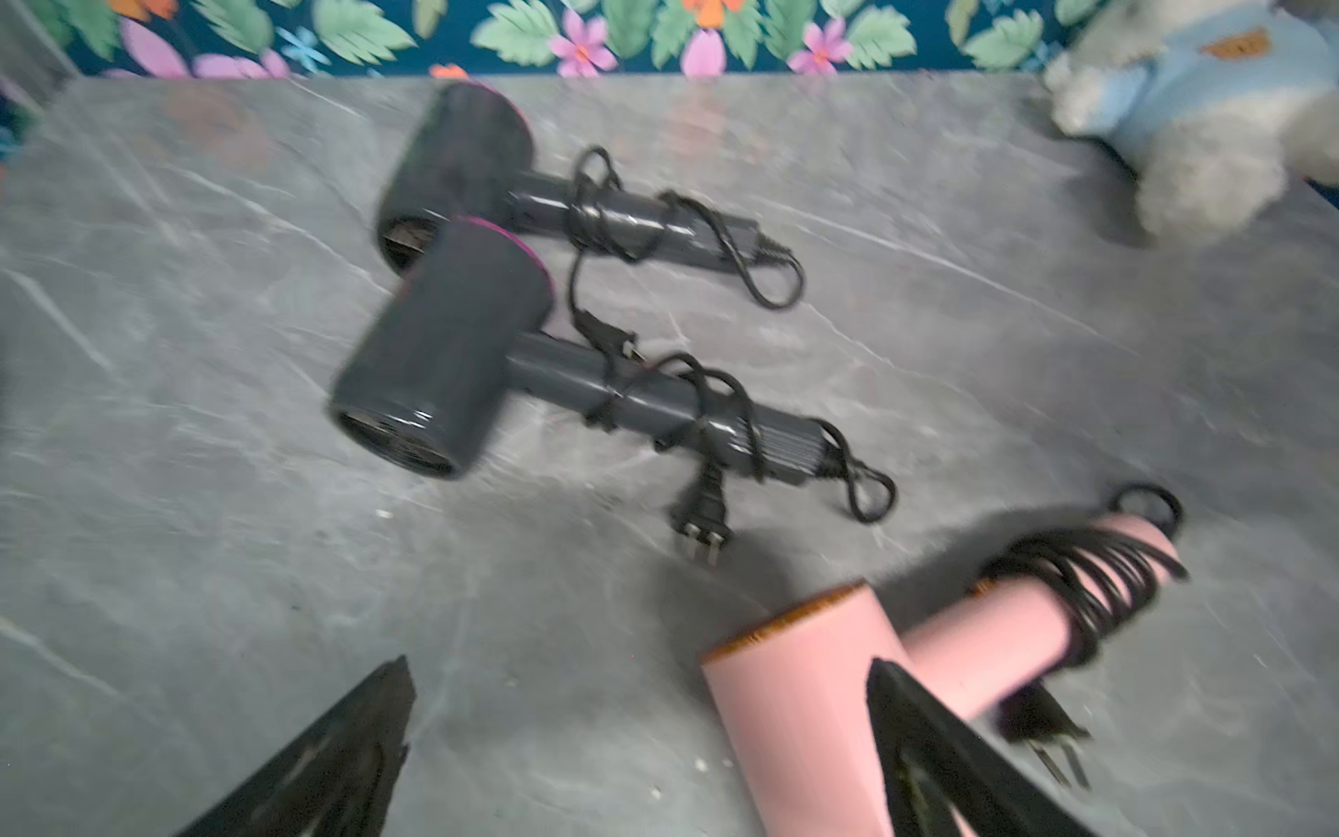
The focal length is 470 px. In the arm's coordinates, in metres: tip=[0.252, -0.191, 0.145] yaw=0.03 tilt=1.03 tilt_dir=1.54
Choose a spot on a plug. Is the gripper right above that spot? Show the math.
Plug: pixel (699, 510)
Spot straight below the gripper: (622, 712)
Offset right in the picture ≈ 0.037 m
Offset up in the picture ≈ 0.084 m
Picture right, in the arm's axes = (cos(yaw), sin(yaw)) = (cos(0.03), sin(0.03)) = (1.000, 0.030)
Picture up, in the arm's axes = (-sin(yaw), cos(yaw)) = (-0.030, 1.000)
Move = offset right · picture right + offset up · picture up = 0.037 · (1.000, 0.030) + 0.084 · (-0.030, 1.000) = (0.034, 0.085) m
Goal = tip + move = (0.252, -0.191) + (0.034, 0.085) = (0.286, -0.106) m
Length of the move = √(0.034² + 0.085²) = 0.092 m
Lined up (within 0.02 m)? 0.092 ≥ 0.02, so no
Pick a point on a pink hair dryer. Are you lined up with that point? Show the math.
Pink hair dryer: pixel (1067, 582)
Spot straight below the gripper: (622, 712)
Offset right in the picture ≈ 0.188 m
Offset up in the picture ≈ 0.042 m
Picture right, in the arm's axes = (cos(yaw), sin(yaw)) = (cos(0.03), sin(0.03)) = (1.000, 0.030)
Picture up, in the arm's axes = (-sin(yaw), cos(yaw)) = (-0.030, 1.000)
Move = offset right · picture right + offset up · picture up = 0.188 · (1.000, 0.030) + 0.042 · (-0.030, 1.000) = (0.187, 0.048) m
Goal = tip + move = (0.252, -0.191) + (0.187, 0.048) = (0.439, -0.143) m
Length of the move = √(0.187² + 0.048²) = 0.193 m
Lined up (within 0.02 m)? 0.193 ≥ 0.02, so no
